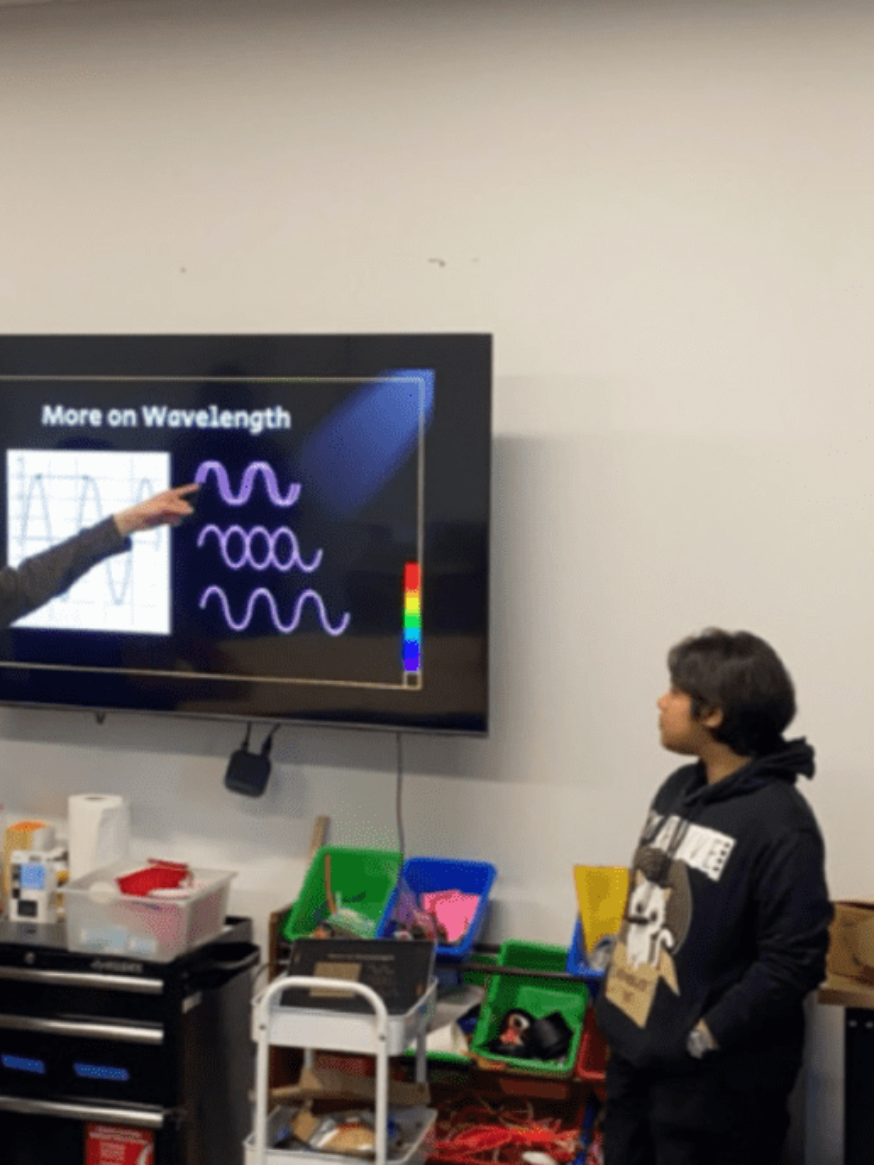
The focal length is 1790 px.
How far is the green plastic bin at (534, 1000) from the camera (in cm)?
385.7
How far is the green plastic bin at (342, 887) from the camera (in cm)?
410.2
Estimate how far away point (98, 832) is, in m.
4.164
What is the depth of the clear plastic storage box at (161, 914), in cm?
383.4
